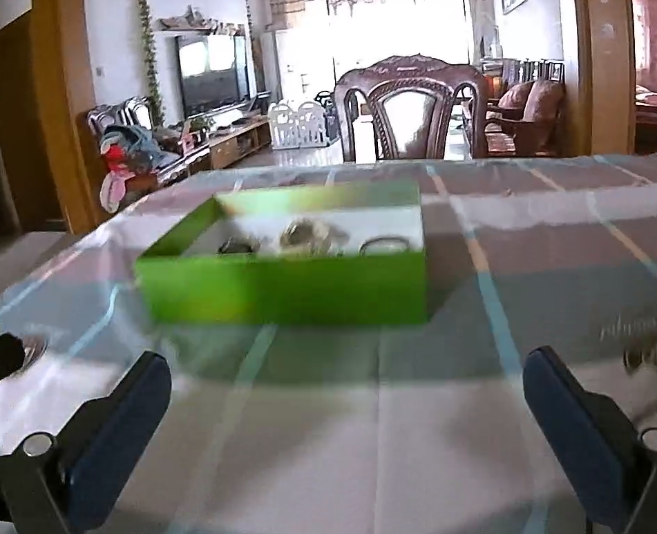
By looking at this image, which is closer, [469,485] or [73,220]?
[469,485]

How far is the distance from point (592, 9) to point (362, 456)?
7.938 feet

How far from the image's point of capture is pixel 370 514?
0.692 ft

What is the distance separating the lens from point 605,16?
1.603m

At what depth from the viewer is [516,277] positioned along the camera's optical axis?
1.358ft

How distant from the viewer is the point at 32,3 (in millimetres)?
2320

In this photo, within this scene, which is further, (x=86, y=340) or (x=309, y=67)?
(x=309, y=67)

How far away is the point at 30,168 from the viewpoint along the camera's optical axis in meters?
3.182

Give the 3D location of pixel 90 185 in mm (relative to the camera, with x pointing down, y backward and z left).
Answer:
(-623, -3035, 1951)

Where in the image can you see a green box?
(287,291)

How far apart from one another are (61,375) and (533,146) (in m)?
2.786

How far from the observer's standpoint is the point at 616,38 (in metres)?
1.633

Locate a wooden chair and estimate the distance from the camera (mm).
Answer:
(412, 115), 1140 mm

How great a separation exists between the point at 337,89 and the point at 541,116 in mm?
1862

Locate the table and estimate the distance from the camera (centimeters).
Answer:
(370,474), 23.8 centimeters

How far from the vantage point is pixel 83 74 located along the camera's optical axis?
2.790 metres

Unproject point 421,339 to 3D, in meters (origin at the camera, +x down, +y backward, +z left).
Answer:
(0.062, -0.349, -0.077)

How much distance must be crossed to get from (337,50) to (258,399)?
5911 millimetres

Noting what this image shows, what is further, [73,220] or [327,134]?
[327,134]

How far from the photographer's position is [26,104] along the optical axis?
2.891 metres
